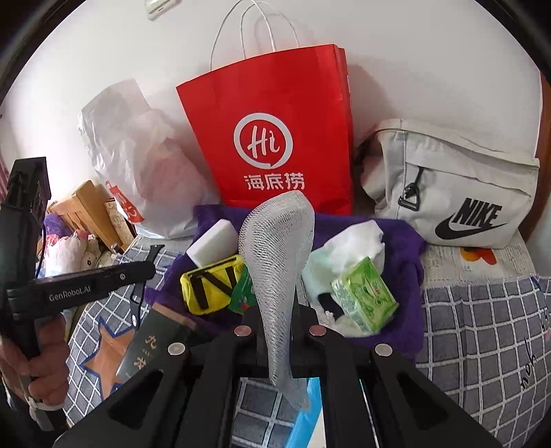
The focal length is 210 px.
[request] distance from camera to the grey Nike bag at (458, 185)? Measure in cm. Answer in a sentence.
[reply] Along the camera's viewing axis, the grey Nike bag at (458, 185) is 20.6 centimeters out.
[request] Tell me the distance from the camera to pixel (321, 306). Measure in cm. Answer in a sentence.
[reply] From where the picture was taken, pixel (321, 306) is about 23.4 centimeters away.
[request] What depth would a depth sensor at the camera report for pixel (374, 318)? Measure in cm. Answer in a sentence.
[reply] The picture puts pixel (374, 318) at a depth of 19.5 centimeters.
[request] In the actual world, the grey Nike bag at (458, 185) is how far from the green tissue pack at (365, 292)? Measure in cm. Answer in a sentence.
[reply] The segment joining the grey Nike bag at (458, 185) and the green tissue pack at (365, 292) has a length of 19.8 centimeters.
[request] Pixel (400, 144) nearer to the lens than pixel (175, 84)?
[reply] yes
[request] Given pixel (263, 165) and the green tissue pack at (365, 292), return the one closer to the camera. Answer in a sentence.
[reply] In this photo, of pixel (263, 165) and the green tissue pack at (365, 292), the one closer to the camera is the green tissue pack at (365, 292).
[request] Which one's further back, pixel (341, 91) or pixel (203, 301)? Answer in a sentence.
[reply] Of pixel (341, 91) and pixel (203, 301), the one sitting further away is pixel (203, 301).
